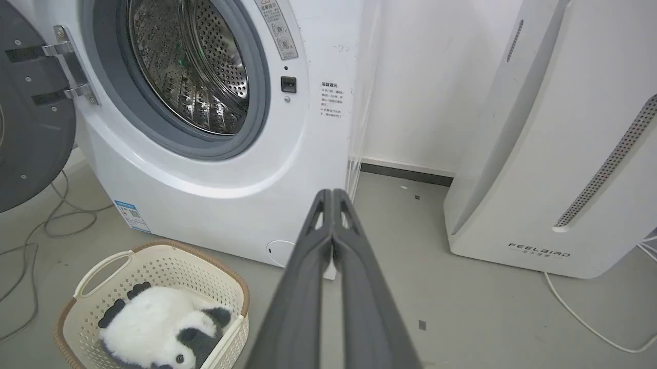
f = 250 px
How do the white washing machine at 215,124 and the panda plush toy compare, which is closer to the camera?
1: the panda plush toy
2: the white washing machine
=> 1
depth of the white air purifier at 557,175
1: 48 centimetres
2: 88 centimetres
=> 1
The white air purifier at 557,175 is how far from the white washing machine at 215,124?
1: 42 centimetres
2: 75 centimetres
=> 2
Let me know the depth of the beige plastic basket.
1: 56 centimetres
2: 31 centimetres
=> 1
